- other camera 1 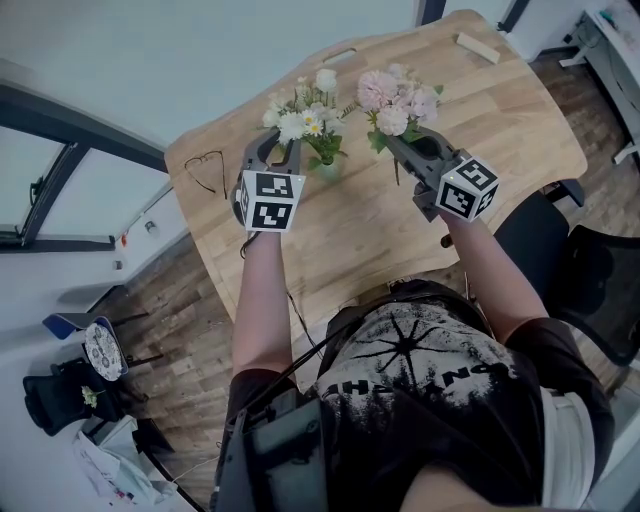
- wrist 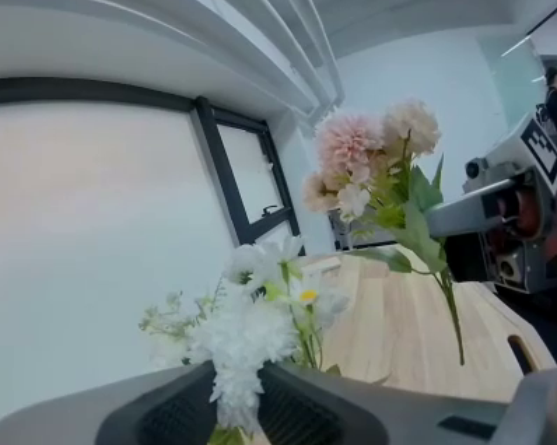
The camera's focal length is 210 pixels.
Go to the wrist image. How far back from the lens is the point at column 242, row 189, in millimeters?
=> Approximately 1487 mm
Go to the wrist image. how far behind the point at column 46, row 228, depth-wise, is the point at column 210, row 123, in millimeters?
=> Approximately 773 mm
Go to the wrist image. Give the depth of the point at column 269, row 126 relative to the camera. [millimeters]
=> Approximately 1995 mm
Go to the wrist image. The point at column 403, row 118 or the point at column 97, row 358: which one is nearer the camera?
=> The point at column 403, row 118
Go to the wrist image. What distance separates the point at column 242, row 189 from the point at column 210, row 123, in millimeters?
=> Approximately 492 mm
